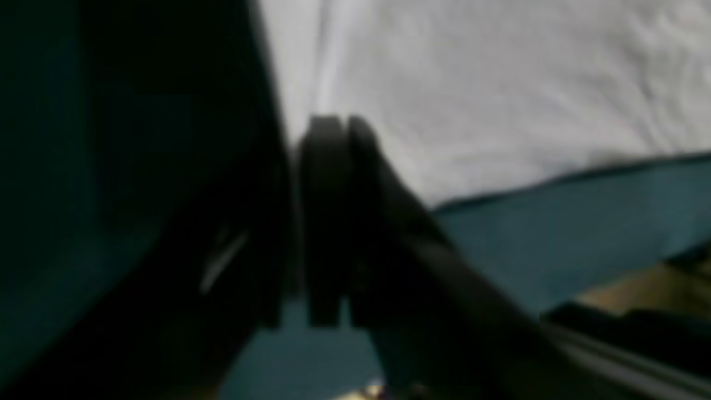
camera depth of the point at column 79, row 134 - 9.2 centimetres.
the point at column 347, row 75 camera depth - 13.5 centimetres.
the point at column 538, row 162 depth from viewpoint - 18.5 centimetres.
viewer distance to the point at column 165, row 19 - 9.9 centimetres.
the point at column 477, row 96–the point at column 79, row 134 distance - 11.9 centimetres.
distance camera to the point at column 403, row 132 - 14.9 centimetres.
